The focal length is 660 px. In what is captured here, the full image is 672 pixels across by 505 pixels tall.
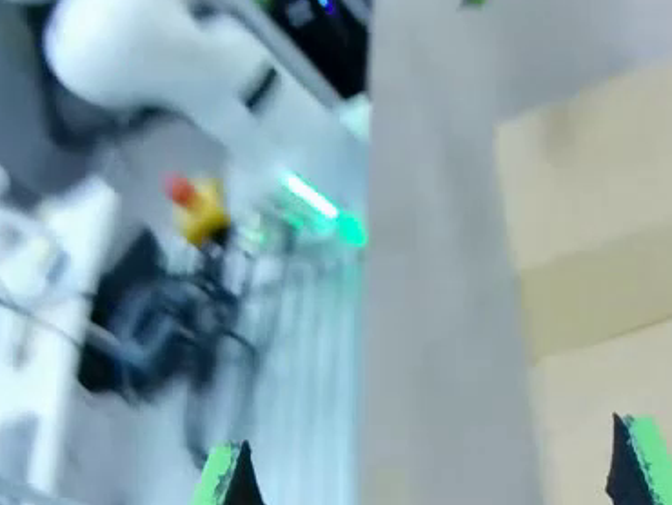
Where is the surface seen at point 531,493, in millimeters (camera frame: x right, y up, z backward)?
(111, -139, -356)

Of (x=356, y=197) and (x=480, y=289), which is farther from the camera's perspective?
(x=356, y=197)

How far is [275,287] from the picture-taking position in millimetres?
792

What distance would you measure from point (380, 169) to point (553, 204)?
0.897 feet

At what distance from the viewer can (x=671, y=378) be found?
236 millimetres

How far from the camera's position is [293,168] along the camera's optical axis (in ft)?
2.41

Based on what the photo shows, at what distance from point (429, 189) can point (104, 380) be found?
0.62 meters

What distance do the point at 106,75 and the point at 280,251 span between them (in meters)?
0.31

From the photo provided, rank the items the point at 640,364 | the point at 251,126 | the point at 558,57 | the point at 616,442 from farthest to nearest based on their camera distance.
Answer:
1. the point at 251,126
2. the point at 558,57
3. the point at 640,364
4. the point at 616,442

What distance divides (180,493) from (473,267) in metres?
0.47

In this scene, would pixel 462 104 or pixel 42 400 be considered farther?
pixel 42 400

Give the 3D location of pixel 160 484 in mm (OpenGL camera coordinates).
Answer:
(-217, -276, -757)

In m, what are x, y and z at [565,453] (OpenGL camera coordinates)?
(0.092, -0.081, -0.248)

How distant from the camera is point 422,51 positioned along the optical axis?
634 mm

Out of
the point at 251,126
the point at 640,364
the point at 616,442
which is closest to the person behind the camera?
the point at 616,442

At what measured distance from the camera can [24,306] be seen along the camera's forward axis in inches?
36.98

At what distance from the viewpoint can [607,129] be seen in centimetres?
31.9

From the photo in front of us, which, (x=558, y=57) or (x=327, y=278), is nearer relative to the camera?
(x=558, y=57)

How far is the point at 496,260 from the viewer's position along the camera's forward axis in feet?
1.49

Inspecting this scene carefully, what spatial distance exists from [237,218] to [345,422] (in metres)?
0.30

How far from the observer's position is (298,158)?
2.403 ft

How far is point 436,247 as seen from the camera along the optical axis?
0.49 meters

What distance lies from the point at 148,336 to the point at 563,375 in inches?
27.38
